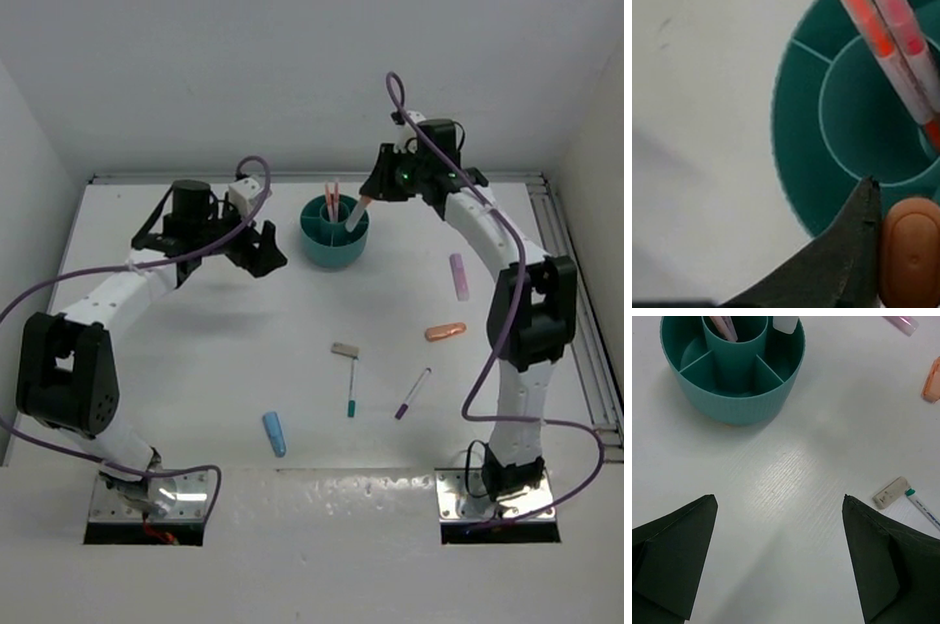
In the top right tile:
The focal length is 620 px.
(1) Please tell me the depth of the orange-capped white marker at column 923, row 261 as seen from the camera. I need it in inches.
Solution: About 4.8 inches
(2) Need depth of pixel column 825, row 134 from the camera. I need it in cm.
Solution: About 25.2 centimeters
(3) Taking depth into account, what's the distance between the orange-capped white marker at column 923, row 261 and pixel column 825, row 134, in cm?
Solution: About 13.4 centimeters
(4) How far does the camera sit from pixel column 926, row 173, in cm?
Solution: About 22.3 centimeters
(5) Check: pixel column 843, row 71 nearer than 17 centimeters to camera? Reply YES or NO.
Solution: NO
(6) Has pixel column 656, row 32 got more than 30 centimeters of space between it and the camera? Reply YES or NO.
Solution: YES
